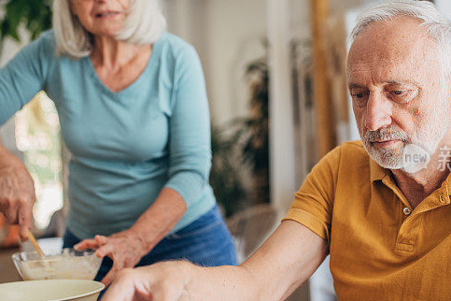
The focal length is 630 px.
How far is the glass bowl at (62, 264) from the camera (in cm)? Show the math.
Opposite edges: (12, 262), (102, 262)
Physical size ≈ 17.5 cm
Size in pixels = 102 - 12 = 90 px
Depth = focal length * physical size / size in pixels = 630 * 17.5 / 90 = 122.5 cm
